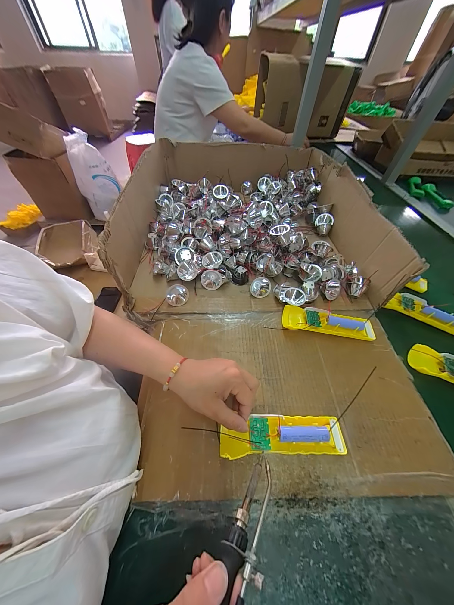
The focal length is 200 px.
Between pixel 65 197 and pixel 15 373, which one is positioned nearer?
pixel 15 373

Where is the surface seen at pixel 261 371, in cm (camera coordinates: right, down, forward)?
(5.8, 11.6, 32.6)

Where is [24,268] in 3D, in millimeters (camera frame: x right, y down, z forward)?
(-212, -36, 205)

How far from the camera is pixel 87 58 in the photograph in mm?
1062

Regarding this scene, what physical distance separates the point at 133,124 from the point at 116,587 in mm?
2431

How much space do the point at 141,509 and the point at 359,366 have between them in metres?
0.361

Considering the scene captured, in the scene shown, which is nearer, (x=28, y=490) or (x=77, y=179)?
(x=28, y=490)

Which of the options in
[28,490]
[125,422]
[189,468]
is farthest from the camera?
[189,468]

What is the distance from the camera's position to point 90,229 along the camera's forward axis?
0.731 metres

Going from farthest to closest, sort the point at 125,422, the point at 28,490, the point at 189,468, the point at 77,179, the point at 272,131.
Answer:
the point at 77,179 → the point at 272,131 → the point at 189,468 → the point at 125,422 → the point at 28,490

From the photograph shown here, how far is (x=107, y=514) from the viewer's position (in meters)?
0.173

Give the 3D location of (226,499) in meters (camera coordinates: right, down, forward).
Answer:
(-0.001, 0.235, 0.234)

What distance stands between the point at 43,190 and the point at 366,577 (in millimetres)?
1659

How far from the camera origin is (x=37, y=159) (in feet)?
3.064

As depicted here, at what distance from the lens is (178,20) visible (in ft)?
1.629

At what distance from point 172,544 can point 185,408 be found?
134 millimetres

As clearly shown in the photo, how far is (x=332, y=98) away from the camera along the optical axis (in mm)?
810

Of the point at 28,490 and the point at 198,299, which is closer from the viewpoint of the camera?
the point at 28,490

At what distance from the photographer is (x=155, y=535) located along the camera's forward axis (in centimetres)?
21.9

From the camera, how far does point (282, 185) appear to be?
1.929 ft

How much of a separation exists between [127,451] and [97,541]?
0.206 ft

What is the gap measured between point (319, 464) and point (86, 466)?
0.262 meters

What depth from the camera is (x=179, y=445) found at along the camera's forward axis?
26.5 centimetres
